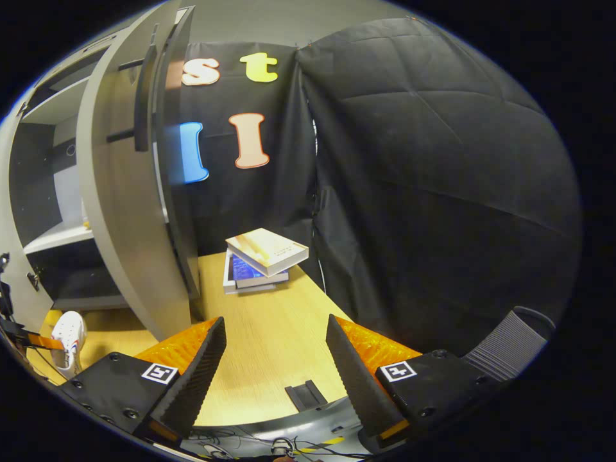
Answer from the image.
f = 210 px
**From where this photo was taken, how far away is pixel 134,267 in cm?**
13.3 cm

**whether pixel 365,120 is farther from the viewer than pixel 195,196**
No

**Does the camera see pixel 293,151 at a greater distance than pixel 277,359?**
Yes

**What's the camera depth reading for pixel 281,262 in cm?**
56.0 cm

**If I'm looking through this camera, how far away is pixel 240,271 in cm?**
57.1 cm

